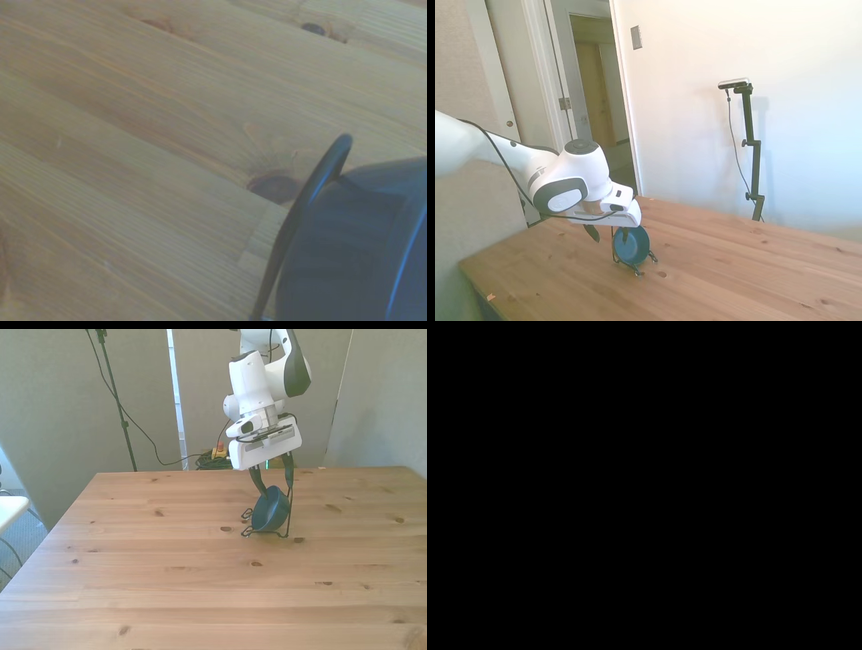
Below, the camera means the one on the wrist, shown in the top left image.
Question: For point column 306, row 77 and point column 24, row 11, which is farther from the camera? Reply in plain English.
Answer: Of the two, point column 306, row 77 and point column 24, row 11, the farther is point column 24, row 11.

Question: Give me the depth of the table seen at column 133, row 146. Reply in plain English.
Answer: The table seen at column 133, row 146 appears at a camera distance of 11.2 in.

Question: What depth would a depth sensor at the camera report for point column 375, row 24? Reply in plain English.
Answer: The camera sees point column 375, row 24 at a depth of 12.1 in.

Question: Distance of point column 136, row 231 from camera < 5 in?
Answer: No

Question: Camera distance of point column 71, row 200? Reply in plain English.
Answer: The distance between the lens and point column 71, row 200 is 10.7 in.

